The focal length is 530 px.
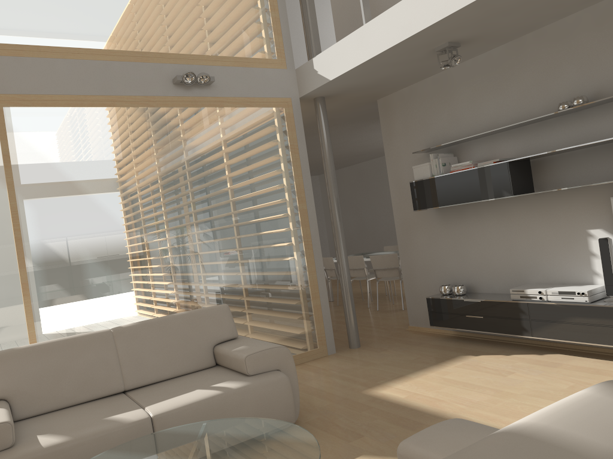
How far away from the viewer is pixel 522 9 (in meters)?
3.88

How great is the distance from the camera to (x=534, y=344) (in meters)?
4.77

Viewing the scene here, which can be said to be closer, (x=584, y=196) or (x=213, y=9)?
(x=584, y=196)

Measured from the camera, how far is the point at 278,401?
3.41 m

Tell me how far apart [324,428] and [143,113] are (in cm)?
304

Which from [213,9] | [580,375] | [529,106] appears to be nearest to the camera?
[580,375]

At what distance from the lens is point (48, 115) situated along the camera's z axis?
427cm

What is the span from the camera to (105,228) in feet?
14.6

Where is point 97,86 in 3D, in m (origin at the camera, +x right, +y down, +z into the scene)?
(-1.76, -1.21, 4.48)

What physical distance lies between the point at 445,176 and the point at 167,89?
270 centimetres

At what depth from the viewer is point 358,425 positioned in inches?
138

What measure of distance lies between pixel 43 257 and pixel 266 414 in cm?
220

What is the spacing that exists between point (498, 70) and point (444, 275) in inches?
83.3

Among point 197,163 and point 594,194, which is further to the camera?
point 197,163

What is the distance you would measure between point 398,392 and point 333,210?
220cm

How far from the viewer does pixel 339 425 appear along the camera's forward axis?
3545 mm

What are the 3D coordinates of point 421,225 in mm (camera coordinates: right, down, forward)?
(1256, -49, 5819)

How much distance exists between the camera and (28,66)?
422cm

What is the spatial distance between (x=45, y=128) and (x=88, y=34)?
0.91m

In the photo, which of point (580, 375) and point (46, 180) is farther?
point (46, 180)

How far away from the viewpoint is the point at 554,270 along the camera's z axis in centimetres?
454

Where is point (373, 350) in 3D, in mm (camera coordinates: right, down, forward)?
(683, 1241, 5435)

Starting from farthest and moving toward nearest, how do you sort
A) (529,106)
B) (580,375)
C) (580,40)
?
(529,106) > (580,40) > (580,375)
